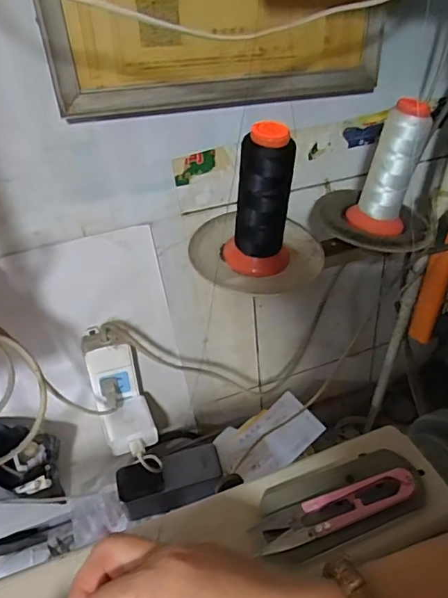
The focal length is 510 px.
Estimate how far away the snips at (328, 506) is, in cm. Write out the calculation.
Edge pixels: (265, 539), (415, 477)
Actual span ≈ 9.6 cm
Span in the image = √((415 − 265)² + (539 − 477)²) = 162 px
Distance = focal length × actual span / span in the image = 510 × 9.6 / 162 = 30.2 cm
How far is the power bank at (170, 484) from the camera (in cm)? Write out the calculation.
Edge pixels: (118, 497), (221, 468)
Actual span ≈ 13.9 cm
Span in the image = √((221 − 118)² + (497 − 468)²) = 107 px
Distance = focal length × actual span / span in the image = 510 × 13.9 / 107 = 66.3 cm
